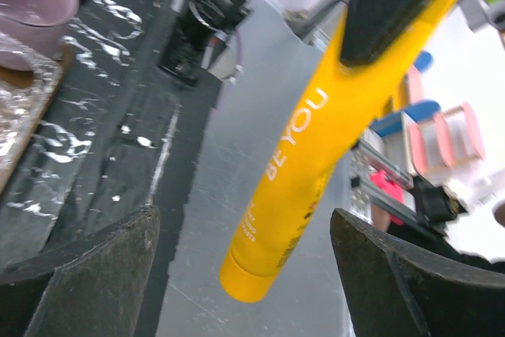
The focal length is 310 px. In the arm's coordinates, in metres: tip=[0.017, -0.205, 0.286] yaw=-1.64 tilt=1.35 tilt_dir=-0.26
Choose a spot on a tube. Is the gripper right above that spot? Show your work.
Tube: pixel (346, 95)
Where the gripper would land: (243, 212)
Error right in the picture ≈ -0.010 m (measured in the arm's xy plane; from this camera angle, the point appears right of the landing spot)
Error up in the picture ≈ 0.024 m
Picture right, in the arm's axes = (cos(yaw), sin(yaw)) = (cos(-1.64), sin(-1.64)) = (-0.069, -0.998)
Picture up, in the arm's axes = (-sin(yaw), cos(yaw)) = (0.998, -0.069)
Move = error right × picture right + error up × picture up = -0.010 × (-0.069, -0.998) + 0.024 × (0.998, -0.069) = (0.025, 0.008) m
New position = tip + move = (0.017, -0.205) + (0.025, 0.008) = (0.042, -0.197) m
Distance to move = √(0.025² + 0.008²) = 0.026 m
Lined up (within 0.02 m)? 0.026 ≥ 0.02, so no
